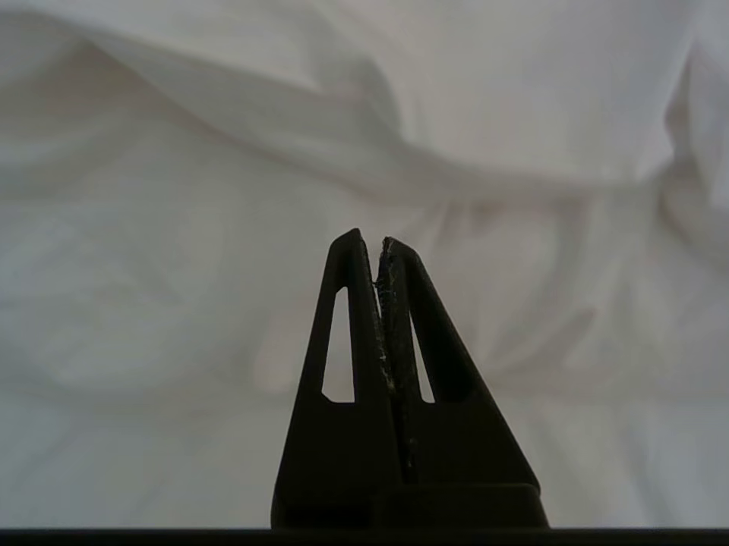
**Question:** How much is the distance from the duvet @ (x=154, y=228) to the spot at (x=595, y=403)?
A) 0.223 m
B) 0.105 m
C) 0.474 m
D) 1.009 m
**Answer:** A) 0.223 m

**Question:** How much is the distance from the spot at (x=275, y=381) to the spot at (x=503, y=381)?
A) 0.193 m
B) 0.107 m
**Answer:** B) 0.107 m

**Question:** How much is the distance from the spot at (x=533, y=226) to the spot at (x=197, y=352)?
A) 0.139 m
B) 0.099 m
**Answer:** A) 0.139 m

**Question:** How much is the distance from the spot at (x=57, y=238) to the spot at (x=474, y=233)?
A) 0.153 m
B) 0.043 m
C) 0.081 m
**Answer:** A) 0.153 m

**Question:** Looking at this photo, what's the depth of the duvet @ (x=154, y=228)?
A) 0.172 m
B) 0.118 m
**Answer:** A) 0.172 m

